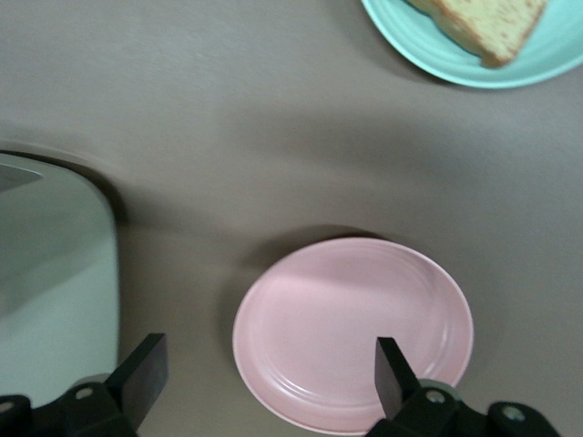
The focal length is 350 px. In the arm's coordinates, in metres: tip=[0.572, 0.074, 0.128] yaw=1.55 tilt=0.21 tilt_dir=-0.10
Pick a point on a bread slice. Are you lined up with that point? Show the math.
Bread slice: pixel (493, 29)
Going straight down, the gripper lands at: (284, 249)
Offset right in the picture ≈ 0.133 m
Offset up in the picture ≈ 0.155 m
Picture right, in the arm's axes = (cos(yaw), sin(yaw)) = (cos(1.55), sin(1.55)) = (0.021, 1.000)
Picture up, in the arm's axes = (-sin(yaw), cos(yaw)) = (-1.000, 0.021)
Move = offset right * picture right + offset up * picture up = 0.133 * (0.021, 1.000) + 0.155 * (-1.000, 0.021) = (-0.152, 0.136) m
Goal = tip + move = (0.572, 0.074) + (-0.152, 0.136) = (0.420, 0.210) m
Length of the move = sqrt((-0.152)^2 + 0.136^2) = 0.204 m
Lined up (within 0.02 m)? 0.204 >= 0.02, so no
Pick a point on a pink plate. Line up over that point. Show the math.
Pink plate: pixel (311, 320)
Going straight down, the gripper lands at: (284, 249)
Offset right in the picture ≈ 0.021 m
Offset up in the picture ≈ -0.068 m
Picture right, in the arm's axes = (cos(yaw), sin(yaw)) = (cos(1.55), sin(1.55)) = (0.021, 1.000)
Picture up, in the arm's axes = (-sin(yaw), cos(yaw)) = (-1.000, 0.021)
Move = offset right * picture right + offset up * picture up = 0.021 * (0.021, 1.000) + (-0.068) * (-1.000, 0.021) = (0.068, 0.020) m
Goal = tip + move = (0.572, 0.074) + (0.068, 0.020) = (0.640, 0.094) m
Length of the move = sqrt(0.068^2 + 0.020^2) = 0.071 m
Lined up already (within 0.02 m)? 0.071 >= 0.02, so no
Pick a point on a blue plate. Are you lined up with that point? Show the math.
Blue plate: pixel (551, 52)
Going straight down, the gripper lands at: (284, 249)
Offset right in the picture ≈ 0.179 m
Offset up in the picture ≈ 0.143 m
Picture right, in the arm's axes = (cos(yaw), sin(yaw)) = (cos(1.55), sin(1.55)) = (0.021, 1.000)
Picture up, in the arm's axes = (-sin(yaw), cos(yaw)) = (-1.000, 0.021)
Move = offset right * picture right + offset up * picture up = 0.179 * (0.021, 1.000) + 0.143 * (-1.000, 0.021) = (-0.139, 0.182) m
Goal = tip + move = (0.572, 0.074) + (-0.139, 0.182) = (0.433, 0.256) m
Length of the move = sqrt((-0.139)^2 + 0.182^2) = 0.229 m
Lined up (within 0.02 m)? 0.229 >= 0.02, so no
